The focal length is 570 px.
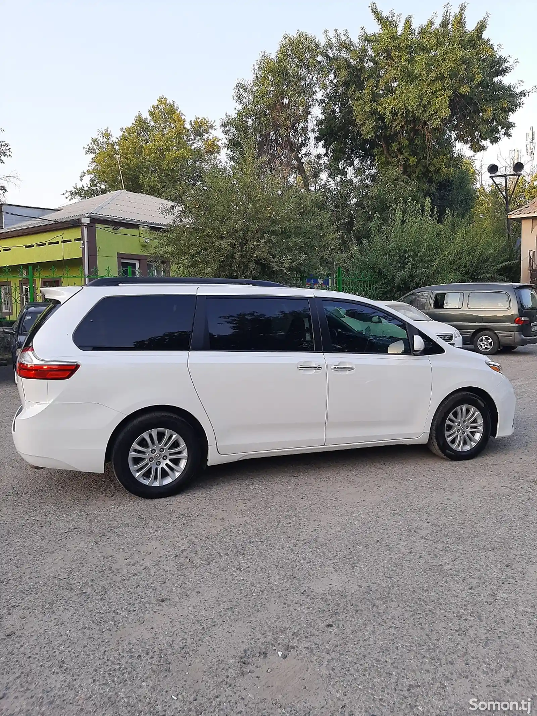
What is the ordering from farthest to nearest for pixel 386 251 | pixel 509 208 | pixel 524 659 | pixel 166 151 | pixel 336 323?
pixel 166 151 > pixel 509 208 > pixel 386 251 > pixel 336 323 > pixel 524 659

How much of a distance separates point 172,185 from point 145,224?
5.19 metres

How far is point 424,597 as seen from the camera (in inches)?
120

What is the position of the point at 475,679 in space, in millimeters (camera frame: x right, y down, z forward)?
(881, 1369, 2418)

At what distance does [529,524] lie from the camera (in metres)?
4.01

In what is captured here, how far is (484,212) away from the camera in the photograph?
40.6m

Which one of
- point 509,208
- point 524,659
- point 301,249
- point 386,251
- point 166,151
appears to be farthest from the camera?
point 166,151

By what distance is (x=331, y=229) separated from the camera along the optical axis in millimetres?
16812

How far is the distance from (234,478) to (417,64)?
2245 centimetres

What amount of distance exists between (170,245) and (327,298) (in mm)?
11352

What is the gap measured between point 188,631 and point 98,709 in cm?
60

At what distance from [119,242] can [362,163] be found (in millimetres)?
12449

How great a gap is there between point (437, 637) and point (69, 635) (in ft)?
5.82

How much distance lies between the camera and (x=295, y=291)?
5.22m

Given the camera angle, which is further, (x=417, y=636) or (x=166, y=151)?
(x=166, y=151)

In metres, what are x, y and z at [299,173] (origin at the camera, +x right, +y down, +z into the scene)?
(1.54, -9.05, 27.86)

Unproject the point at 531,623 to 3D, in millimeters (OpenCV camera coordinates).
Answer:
(1307, 1317, 2814)

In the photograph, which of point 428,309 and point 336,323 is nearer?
point 336,323

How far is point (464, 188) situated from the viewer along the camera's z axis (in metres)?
29.4

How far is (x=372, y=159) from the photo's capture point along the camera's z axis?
2734 cm

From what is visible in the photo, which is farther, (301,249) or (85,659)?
(301,249)

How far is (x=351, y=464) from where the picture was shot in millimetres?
5566

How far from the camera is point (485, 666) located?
8.18 ft
